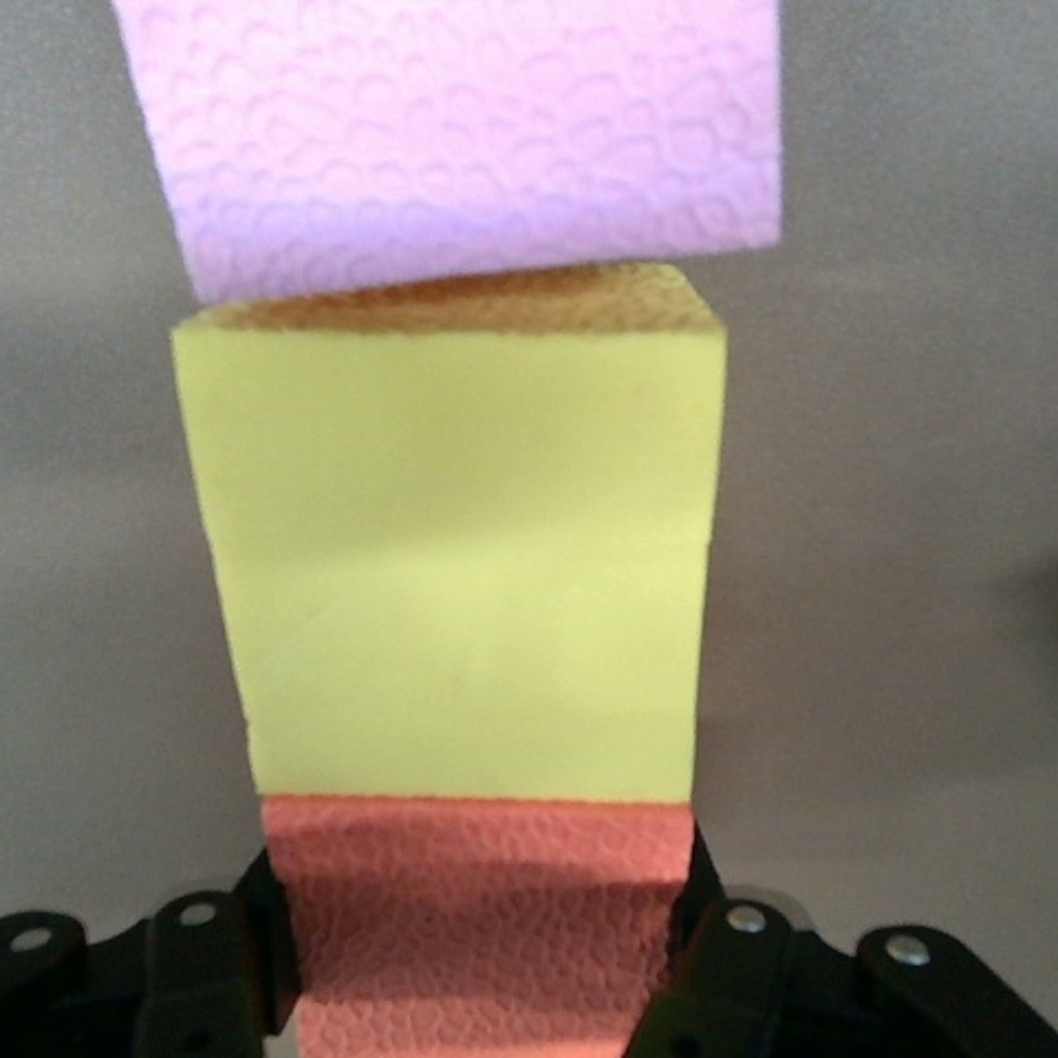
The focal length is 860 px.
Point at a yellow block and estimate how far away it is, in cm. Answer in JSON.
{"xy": [457, 474], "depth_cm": 9.4}
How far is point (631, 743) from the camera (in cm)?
11.0
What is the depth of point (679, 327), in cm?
8.9
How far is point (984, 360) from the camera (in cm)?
14.5
